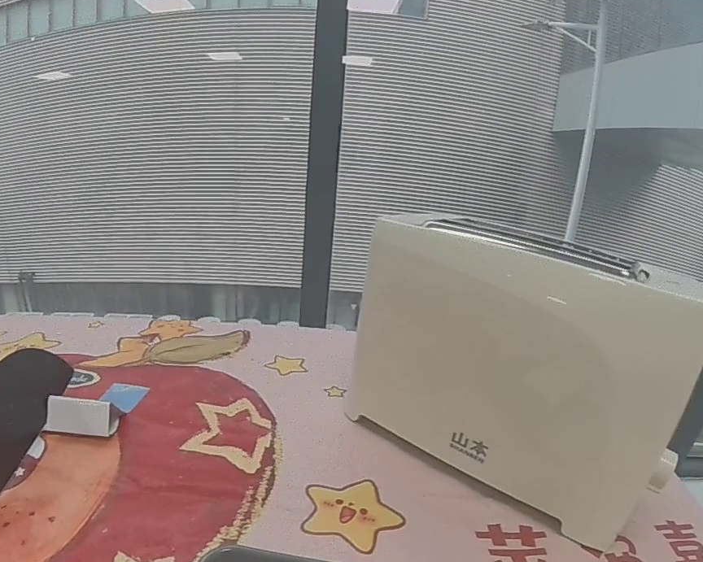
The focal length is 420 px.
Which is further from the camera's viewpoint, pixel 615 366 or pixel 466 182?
pixel 466 182

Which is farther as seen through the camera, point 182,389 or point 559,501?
point 182,389

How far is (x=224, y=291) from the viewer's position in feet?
4.19

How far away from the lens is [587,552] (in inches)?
8.53

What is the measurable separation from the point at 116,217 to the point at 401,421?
1.22m

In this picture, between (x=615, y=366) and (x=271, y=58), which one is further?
(x=271, y=58)

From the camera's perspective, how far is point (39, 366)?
27.2 centimetres

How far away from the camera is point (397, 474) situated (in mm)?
276

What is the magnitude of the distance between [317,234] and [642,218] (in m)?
1.00

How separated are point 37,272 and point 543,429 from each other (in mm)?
1549

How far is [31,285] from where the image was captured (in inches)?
48.69

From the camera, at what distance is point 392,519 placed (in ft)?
0.76

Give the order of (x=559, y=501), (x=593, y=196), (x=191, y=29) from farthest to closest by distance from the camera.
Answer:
(x=593, y=196) > (x=191, y=29) > (x=559, y=501)

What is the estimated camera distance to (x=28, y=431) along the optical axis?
24.1 centimetres

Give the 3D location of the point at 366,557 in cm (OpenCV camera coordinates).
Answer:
(1.2, 15.0, 20.1)

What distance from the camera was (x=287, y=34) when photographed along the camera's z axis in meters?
1.11

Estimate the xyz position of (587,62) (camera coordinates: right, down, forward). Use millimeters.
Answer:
(651, -637, 1106)

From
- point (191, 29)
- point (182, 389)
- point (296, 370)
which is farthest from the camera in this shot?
point (191, 29)

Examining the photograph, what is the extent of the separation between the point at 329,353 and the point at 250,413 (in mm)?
149

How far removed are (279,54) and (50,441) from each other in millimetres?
1134

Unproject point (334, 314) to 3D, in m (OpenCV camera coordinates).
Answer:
(-0.051, 0.097, 1.257)

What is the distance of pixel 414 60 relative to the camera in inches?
43.26

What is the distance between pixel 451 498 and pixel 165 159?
1.21 meters
